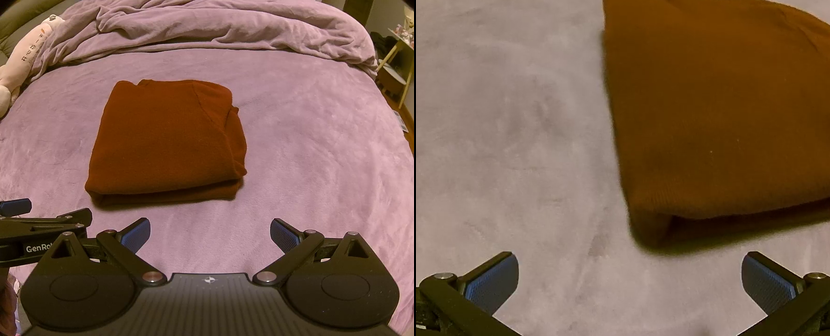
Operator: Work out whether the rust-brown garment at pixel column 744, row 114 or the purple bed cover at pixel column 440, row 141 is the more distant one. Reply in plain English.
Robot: Out of the rust-brown garment at pixel column 744, row 114 and the purple bed cover at pixel column 440, row 141, the one further from the camera is the purple bed cover.
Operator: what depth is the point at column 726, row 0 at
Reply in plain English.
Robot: The photo places the point at column 726, row 0 at a depth of 33.1 cm.
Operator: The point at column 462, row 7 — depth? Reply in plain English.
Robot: The photo places the point at column 462, row 7 at a depth of 41.9 cm.
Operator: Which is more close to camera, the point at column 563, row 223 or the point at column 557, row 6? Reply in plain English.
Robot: When the point at column 563, row 223 and the point at column 557, row 6 are compared by distance to the camera, the closer is the point at column 563, row 223.
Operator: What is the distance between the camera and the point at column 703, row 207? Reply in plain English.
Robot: The depth of the point at column 703, row 207 is 20.4 cm.
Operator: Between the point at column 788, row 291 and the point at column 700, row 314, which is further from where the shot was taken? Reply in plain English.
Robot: Seen from the camera, of the point at column 700, row 314 and the point at column 788, row 291 the further one is the point at column 700, row 314.
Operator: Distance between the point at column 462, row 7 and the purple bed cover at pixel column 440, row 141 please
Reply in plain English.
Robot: In the real scene, the point at column 462, row 7 and the purple bed cover at pixel column 440, row 141 are separated by 23.9 cm, point to point.
